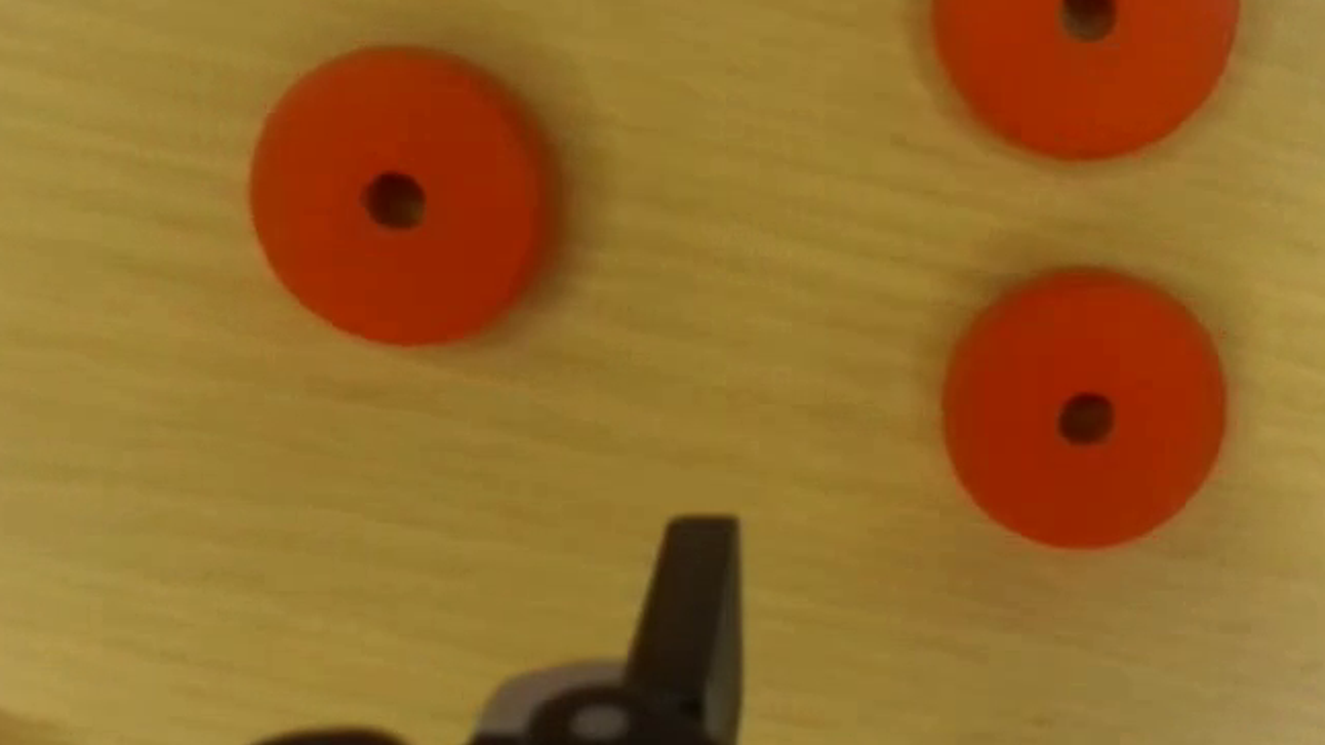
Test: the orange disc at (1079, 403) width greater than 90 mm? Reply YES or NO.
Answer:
NO.
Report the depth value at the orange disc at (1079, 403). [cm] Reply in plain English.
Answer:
Looking through the camera, the orange disc at (1079, 403) is about 19.8 cm away.
